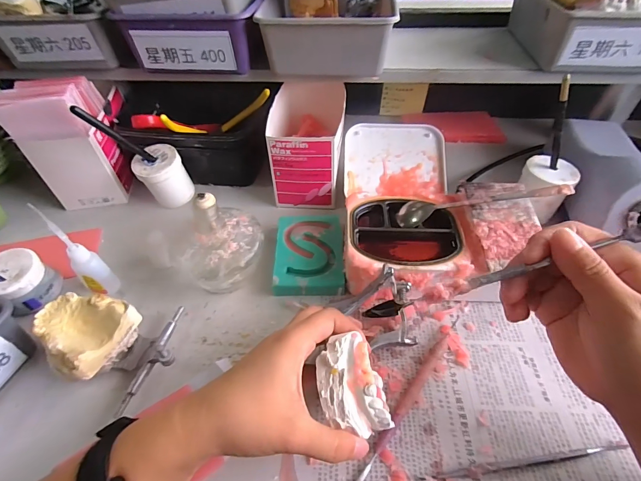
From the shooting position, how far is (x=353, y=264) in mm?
326

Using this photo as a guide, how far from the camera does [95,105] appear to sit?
0.431m

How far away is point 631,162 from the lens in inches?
14.15

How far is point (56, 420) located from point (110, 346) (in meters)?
0.068

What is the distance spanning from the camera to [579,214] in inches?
15.54

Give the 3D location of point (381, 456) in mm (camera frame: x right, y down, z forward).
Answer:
(47, 167, 263)

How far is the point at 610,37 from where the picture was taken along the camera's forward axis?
37.2 centimetres

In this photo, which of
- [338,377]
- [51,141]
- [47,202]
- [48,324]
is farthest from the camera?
[47,202]

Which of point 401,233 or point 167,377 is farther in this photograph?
point 401,233

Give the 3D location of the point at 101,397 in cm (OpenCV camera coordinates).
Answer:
(-18.7, 13.5, 29.2)

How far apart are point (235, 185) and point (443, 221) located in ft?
0.963

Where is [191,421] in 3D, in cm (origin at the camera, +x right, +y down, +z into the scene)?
(-7.7, 10.8, 20.4)

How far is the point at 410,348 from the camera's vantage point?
0.322 meters

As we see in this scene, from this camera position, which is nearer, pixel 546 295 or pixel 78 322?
pixel 546 295

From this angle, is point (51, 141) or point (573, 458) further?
point (51, 141)

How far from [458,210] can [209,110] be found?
0.433 m

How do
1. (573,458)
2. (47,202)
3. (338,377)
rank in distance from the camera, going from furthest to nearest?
(47,202), (573,458), (338,377)

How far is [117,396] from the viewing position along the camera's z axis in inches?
11.66

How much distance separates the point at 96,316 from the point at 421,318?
303 mm

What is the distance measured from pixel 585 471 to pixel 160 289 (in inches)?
16.47

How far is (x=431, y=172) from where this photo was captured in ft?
1.412

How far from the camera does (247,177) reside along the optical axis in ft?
1.604

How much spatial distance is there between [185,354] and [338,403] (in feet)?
0.573
